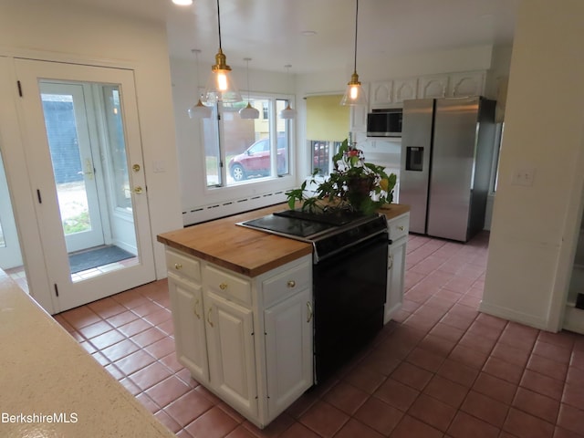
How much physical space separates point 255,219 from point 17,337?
1490mm

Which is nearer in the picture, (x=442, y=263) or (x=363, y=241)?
(x=363, y=241)

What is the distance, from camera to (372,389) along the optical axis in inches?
83.7

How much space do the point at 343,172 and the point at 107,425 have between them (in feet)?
6.51

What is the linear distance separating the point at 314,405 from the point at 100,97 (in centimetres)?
304

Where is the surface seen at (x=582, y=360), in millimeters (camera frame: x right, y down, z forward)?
(1897, 926, 2369)

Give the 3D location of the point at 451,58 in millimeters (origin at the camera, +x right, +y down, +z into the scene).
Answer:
(2072, -2084, 4723)

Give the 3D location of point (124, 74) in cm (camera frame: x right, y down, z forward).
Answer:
(-145, -125, 314)

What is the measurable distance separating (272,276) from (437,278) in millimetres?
2542

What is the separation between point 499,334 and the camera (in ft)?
8.81

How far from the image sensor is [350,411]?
1.97 meters

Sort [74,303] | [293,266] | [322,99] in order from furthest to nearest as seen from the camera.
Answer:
[322,99] → [74,303] → [293,266]

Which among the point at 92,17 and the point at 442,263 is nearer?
the point at 92,17

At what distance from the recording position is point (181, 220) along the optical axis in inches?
147

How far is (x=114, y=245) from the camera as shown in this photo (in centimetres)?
364

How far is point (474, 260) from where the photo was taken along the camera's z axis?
4109 mm

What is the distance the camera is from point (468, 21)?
3.39 metres

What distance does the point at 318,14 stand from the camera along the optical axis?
310 cm

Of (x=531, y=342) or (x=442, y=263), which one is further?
(x=442, y=263)

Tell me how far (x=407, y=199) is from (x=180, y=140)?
3.35 meters

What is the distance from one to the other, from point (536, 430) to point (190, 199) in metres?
4.84

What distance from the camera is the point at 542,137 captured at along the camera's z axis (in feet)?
8.24

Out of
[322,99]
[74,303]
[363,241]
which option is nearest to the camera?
[363,241]
